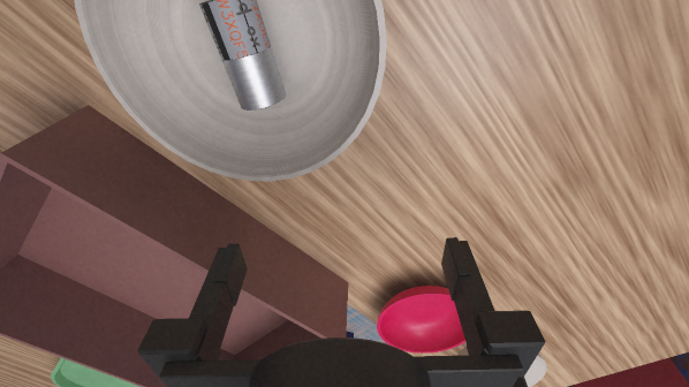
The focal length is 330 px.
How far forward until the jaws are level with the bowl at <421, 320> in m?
0.070 m
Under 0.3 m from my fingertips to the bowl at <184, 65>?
yes
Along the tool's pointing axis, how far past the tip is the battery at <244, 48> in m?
0.054 m
